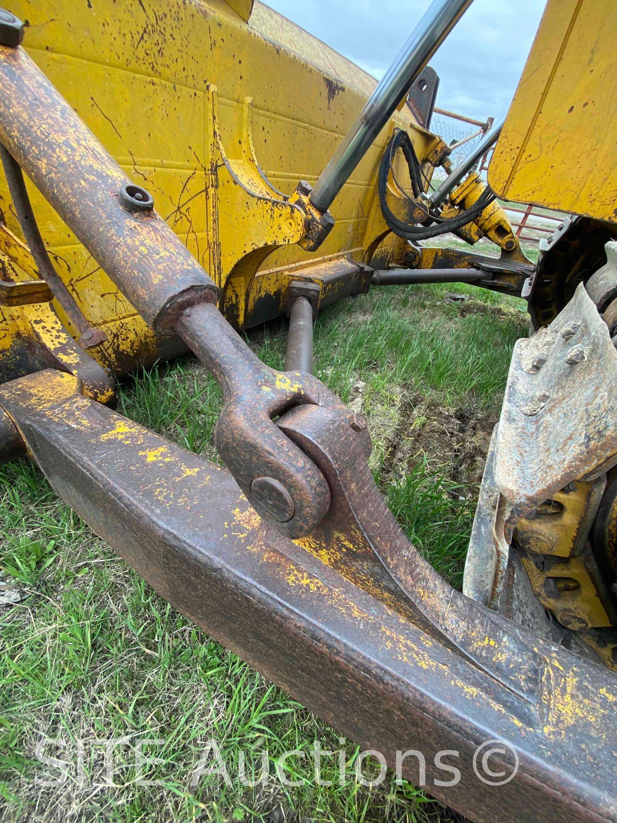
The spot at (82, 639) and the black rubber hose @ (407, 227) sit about 2.55 m from each other.
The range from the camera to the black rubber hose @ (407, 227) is 2.94 m.
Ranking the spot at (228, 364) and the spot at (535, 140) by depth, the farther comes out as the spot at (535, 140).
